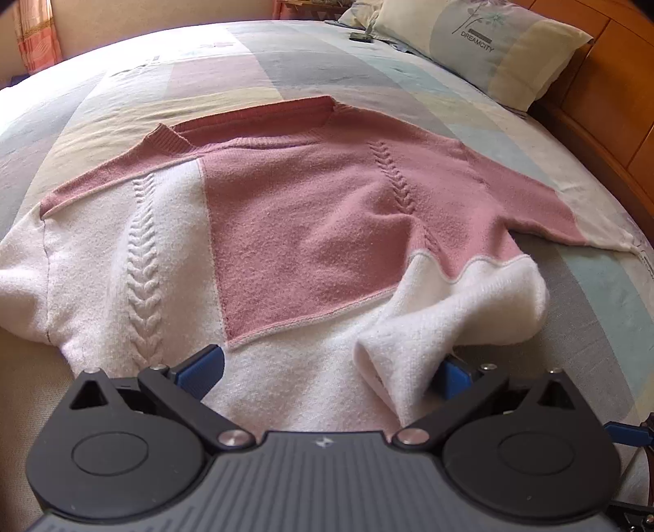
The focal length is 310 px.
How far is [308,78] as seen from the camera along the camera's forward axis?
43.1cm

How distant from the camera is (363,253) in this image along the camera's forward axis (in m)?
0.21

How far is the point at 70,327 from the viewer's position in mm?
150

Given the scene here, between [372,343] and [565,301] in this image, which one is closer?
[372,343]

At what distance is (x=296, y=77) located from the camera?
1.409 ft

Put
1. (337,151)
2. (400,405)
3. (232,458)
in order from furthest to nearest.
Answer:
1. (337,151)
2. (400,405)
3. (232,458)

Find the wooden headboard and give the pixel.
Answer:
[613, 135]

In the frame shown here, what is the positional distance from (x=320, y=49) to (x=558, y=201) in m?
0.61

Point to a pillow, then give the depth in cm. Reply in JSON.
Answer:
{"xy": [490, 44], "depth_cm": 50.3}

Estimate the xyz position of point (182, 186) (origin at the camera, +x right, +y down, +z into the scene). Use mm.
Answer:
(-111, -71, 215)

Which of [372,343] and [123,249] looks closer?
[372,343]

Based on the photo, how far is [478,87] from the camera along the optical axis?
613 mm

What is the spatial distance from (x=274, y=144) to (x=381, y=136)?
12.7cm

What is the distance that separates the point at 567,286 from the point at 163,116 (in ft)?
1.70

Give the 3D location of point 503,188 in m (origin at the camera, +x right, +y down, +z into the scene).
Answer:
(0.213, -0.104, 0.307)

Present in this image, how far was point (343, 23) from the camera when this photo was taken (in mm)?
1029

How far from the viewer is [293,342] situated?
17.4 centimetres

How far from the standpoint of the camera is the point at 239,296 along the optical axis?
0.616 feet

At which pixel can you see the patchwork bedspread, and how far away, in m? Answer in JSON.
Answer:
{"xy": [229, 66], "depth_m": 0.450}

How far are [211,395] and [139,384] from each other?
0.250 ft
